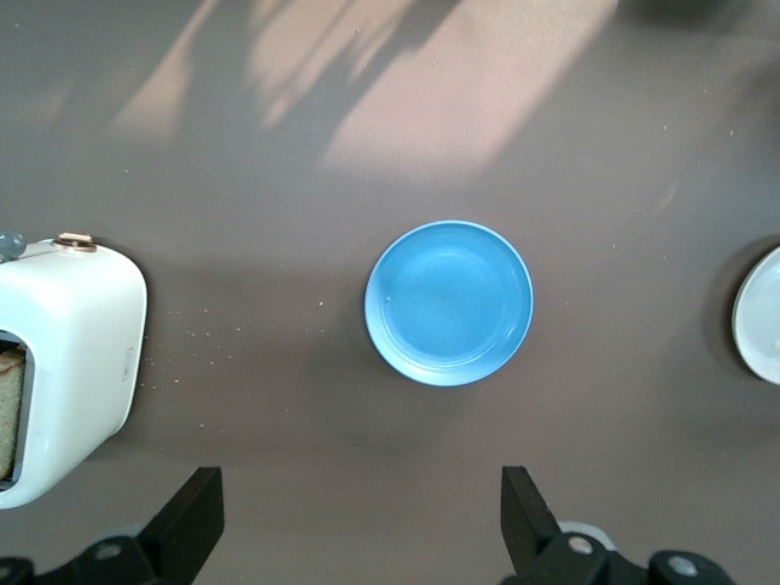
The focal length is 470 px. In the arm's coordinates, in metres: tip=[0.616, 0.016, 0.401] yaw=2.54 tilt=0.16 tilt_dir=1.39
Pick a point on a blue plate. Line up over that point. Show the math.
Blue plate: pixel (447, 291)
Spot straight below the gripper: (362, 269)
Error right in the image ≈ 0.102 m
Error up in the image ≈ -0.028 m
Image right, in the arm's axes = (cos(yaw), sin(yaw)) = (cos(2.54), sin(2.54)) = (-0.824, 0.566)
Image up, in the arm's axes = (-sin(yaw), cos(yaw)) = (-0.566, -0.824)
Move = error right * image right + error up * image up = 0.102 * (-0.824, 0.566) + (-0.028) * (-0.566, -0.824) = (-0.068, 0.081) m
New position = tip + move = (0.616, 0.016) + (-0.068, 0.081) = (0.548, 0.097) m
Distance to move = sqrt((-0.068)^2 + 0.081^2) = 0.106 m
Lined up to begin with (within 0.02 m)? 0.106 >= 0.02, so no
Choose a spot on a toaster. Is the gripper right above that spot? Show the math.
Toaster: pixel (71, 293)
Spot straight below the gripper: (362, 269)
Error right in the image ≈ -0.251 m
Error up in the image ≈ 0.014 m (measured in the arm's xy plane; from this camera angle, the point appears below the landing spot)
Image right, in the arm's axes = (cos(yaw), sin(yaw)) = (cos(2.54), sin(2.54)) = (-0.824, 0.566)
Image up, in the arm's axes = (-sin(yaw), cos(yaw)) = (-0.566, -0.824)
Move = error right * image right + error up * image up = -0.251 * (-0.824, 0.566) + 0.014 * (-0.566, -0.824) = (0.199, -0.154) m
New position = tip + move = (0.616, 0.016) + (0.199, -0.154) = (0.815, -0.138) m
Distance to move = sqrt(0.199^2 + (-0.154)^2) = 0.252 m
Lined up (within 0.02 m)? 0.252 >= 0.02, so no
